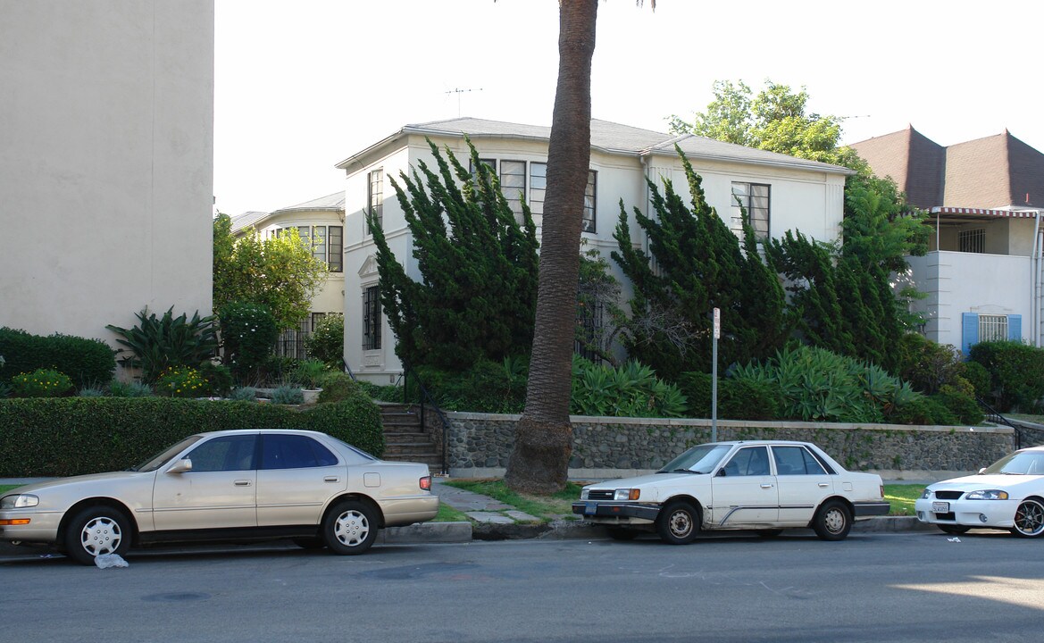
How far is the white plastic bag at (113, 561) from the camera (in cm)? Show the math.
Edges: (94, 562), (126, 561)
Real span: about 32.8 cm
Span in the image = sqrt((126 - 94)^2 + (562 - 561)^2) = 32 px
Focal length: about 1060 px
Depth = focal length * real span / span in the image = 1060 * 32.8 / 32 = 1086.5 cm
